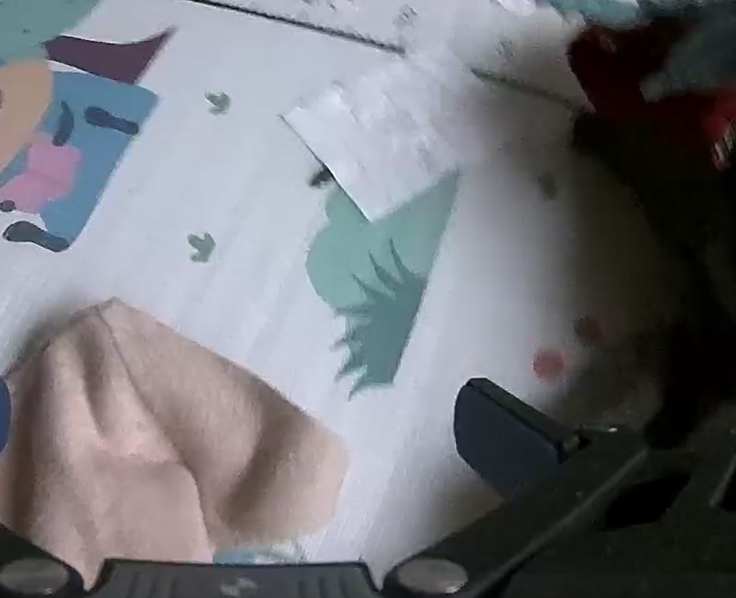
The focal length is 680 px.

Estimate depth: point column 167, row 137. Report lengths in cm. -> 54
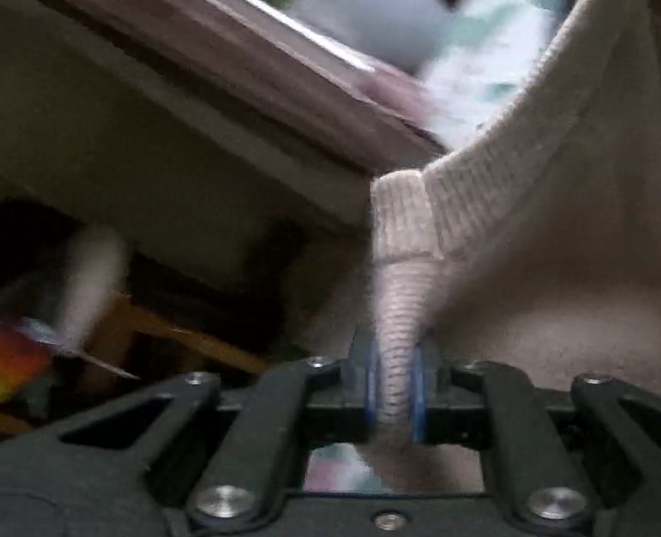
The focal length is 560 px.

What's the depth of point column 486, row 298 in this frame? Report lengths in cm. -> 14
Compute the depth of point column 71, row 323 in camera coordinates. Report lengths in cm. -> 100
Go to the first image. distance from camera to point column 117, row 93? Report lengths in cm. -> 56
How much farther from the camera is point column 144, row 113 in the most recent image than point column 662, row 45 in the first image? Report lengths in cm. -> 86
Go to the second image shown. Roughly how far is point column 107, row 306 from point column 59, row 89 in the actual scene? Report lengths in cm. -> 63
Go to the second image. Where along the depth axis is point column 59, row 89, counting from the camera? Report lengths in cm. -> 126
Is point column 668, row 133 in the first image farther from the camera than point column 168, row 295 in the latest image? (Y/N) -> N
